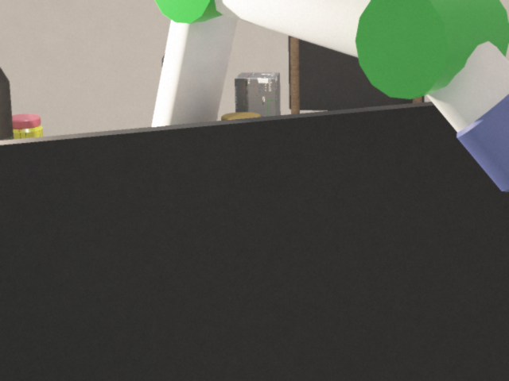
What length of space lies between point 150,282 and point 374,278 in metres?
0.247

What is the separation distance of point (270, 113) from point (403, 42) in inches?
43.70

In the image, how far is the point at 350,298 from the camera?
1.233 m

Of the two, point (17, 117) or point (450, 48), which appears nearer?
point (450, 48)

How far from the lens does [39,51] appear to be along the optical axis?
5305 mm

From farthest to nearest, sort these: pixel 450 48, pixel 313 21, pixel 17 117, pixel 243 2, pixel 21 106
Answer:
pixel 21 106 → pixel 17 117 → pixel 243 2 → pixel 313 21 → pixel 450 48

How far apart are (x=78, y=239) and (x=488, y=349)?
1.628ft

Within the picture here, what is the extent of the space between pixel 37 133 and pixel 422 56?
3.792ft

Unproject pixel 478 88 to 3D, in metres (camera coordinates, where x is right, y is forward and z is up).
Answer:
(0.171, 0.886, 0.078)

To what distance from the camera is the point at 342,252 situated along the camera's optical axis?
121.7cm

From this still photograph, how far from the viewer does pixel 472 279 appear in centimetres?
128.2

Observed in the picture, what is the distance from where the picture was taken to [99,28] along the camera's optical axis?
17.086 ft

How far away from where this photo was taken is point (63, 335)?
3.703 feet

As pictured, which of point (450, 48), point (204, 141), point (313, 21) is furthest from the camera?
point (204, 141)

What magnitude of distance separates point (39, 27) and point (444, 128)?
4271 mm

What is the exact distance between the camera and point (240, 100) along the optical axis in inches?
78.36

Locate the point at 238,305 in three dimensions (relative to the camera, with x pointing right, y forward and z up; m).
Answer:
(-0.017, 1.188, -0.118)

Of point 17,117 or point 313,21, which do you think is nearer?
point 313,21

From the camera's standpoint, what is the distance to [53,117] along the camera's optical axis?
17.618 feet

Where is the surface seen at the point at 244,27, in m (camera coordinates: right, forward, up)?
(-0.043, 5.050, 0.711)

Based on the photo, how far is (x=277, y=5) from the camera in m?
1.021

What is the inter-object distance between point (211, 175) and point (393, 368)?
0.315m

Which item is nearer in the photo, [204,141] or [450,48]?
[450,48]
